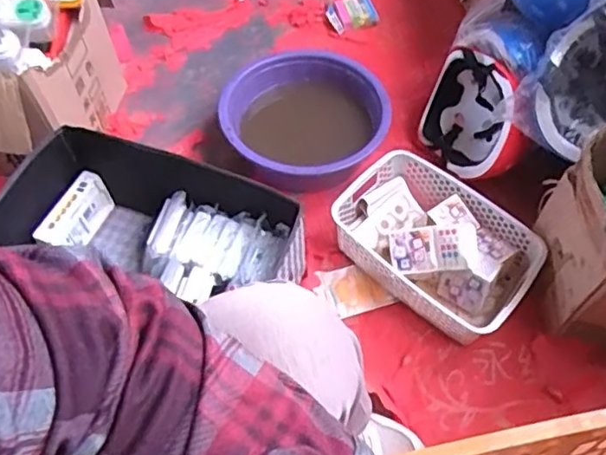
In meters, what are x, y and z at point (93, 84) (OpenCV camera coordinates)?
(-0.378, -0.260, 1.060)

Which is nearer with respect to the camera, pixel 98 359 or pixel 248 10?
pixel 98 359

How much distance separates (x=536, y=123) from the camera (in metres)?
0.85

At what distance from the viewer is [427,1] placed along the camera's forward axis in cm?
120.6

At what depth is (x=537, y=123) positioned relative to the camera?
0.85m

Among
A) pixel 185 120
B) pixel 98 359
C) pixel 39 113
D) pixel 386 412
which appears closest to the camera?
pixel 98 359

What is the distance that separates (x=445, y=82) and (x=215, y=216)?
0.48 meters

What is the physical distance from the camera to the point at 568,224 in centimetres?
85.8

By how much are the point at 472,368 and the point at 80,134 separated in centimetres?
68.7

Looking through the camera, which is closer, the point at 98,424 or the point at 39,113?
the point at 98,424

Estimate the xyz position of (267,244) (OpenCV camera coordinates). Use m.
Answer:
(-0.052, 0.025, 0.885)

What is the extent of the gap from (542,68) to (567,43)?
4.7 centimetres

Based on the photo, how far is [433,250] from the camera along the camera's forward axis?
0.85 m

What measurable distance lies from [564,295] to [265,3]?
933 mm

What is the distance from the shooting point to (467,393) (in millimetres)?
836

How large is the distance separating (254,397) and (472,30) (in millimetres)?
841

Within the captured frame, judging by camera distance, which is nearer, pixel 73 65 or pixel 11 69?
pixel 11 69

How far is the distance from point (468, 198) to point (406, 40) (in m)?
0.46

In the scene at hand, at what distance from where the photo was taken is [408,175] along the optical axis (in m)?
0.99

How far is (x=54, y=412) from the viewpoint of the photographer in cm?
26.8

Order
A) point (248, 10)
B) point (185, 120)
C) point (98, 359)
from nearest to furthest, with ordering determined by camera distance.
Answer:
point (98, 359)
point (185, 120)
point (248, 10)

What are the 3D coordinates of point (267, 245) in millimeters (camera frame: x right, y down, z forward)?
(-53, 26, 885)

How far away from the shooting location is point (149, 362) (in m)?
0.31
